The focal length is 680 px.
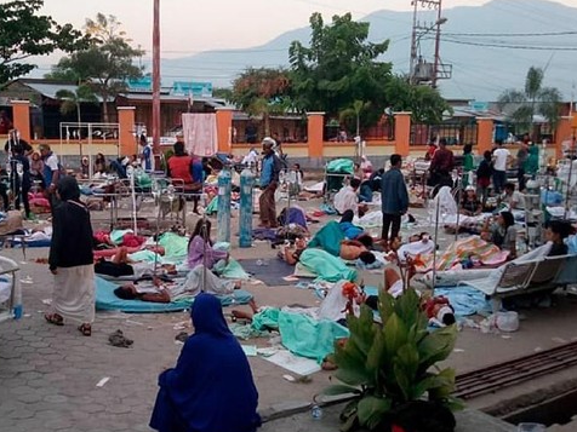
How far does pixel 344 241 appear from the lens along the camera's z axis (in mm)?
11443

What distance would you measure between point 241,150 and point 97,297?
19.7 metres

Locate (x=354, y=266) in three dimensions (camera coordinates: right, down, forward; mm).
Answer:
(1029, 800, 10908)

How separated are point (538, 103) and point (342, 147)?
1932 cm

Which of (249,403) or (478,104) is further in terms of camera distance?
(478,104)

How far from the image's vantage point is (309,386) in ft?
19.9

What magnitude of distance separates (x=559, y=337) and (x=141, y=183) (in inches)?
408

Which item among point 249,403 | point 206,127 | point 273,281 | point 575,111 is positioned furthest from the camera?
point 575,111

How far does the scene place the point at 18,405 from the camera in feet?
17.3

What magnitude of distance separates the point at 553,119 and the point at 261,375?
39.9 metres

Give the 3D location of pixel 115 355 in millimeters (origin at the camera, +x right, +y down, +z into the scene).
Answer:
(-1692, 1367, 6598)

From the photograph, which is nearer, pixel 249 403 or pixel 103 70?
pixel 249 403

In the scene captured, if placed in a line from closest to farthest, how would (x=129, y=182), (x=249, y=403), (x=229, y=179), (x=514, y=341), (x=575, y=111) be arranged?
1. (x=249, y=403)
2. (x=514, y=341)
3. (x=229, y=179)
4. (x=129, y=182)
5. (x=575, y=111)

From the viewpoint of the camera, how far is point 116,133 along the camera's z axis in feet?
91.1

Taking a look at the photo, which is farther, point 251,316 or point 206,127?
point 206,127

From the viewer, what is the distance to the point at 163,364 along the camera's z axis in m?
6.40

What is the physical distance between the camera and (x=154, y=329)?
7494mm

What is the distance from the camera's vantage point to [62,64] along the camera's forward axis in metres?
33.1

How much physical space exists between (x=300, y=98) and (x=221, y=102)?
9.09 meters

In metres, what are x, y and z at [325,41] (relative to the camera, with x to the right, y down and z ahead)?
(1.72, -8.21, 32.33)

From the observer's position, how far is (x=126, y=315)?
800cm

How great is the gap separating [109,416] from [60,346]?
1.79m

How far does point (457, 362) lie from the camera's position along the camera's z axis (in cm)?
692
